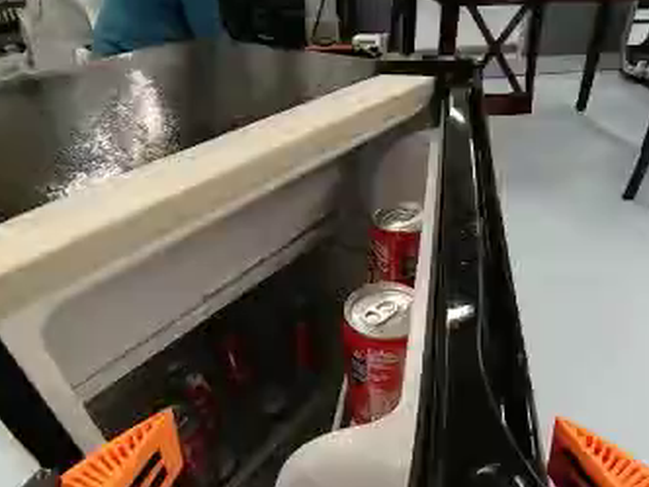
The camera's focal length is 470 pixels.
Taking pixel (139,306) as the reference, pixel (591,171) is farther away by 178 centimetres.
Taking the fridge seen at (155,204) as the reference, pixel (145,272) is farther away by 10 centimetres.
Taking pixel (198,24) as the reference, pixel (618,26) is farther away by 185 centimetres.
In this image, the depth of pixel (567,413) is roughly 100 centimetres.
